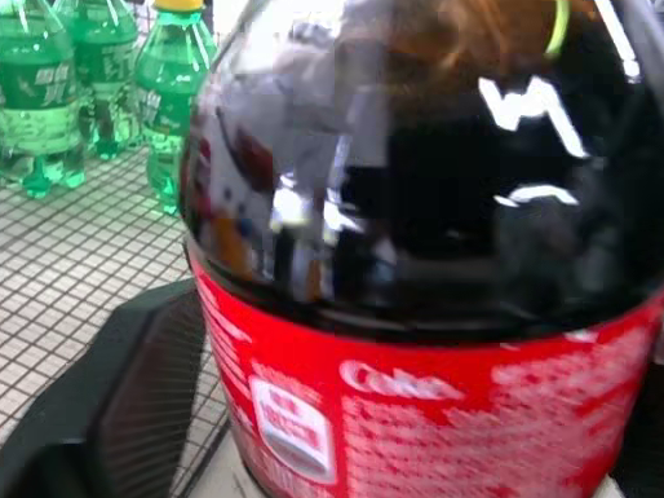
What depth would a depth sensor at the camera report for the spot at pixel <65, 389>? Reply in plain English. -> The spot at pixel <65, 389> sits 6.3 cm from the camera.
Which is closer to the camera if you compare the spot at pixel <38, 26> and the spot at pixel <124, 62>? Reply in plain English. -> The nearer to the camera, of the spot at pixel <38, 26> and the spot at pixel <124, 62>, is the spot at pixel <38, 26>.
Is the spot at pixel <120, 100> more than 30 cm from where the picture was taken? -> Yes.
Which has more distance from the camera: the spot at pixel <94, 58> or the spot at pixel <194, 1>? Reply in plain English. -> Depth comparison of the spot at pixel <194, 1> and the spot at pixel <94, 58>: the farther is the spot at pixel <94, 58>.
